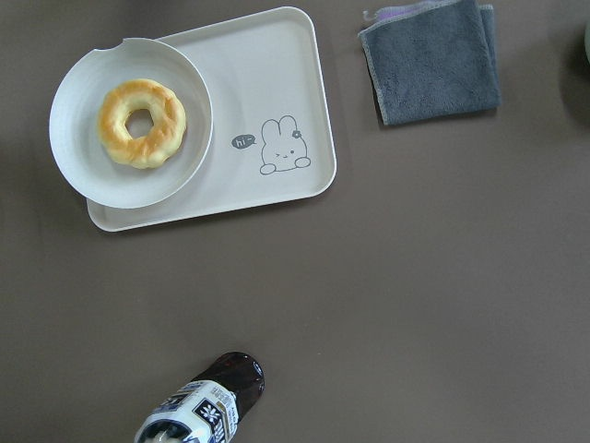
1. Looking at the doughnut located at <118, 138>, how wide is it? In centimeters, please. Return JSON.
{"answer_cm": 10.2}
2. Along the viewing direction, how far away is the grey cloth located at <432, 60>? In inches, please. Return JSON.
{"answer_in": 18.0}
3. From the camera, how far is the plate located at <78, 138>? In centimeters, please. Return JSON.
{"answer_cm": 51.8}
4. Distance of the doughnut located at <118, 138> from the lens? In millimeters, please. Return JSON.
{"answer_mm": 487}
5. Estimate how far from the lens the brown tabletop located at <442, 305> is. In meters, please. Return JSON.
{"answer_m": 0.451}
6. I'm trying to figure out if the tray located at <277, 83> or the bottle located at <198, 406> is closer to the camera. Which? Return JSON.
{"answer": "bottle"}
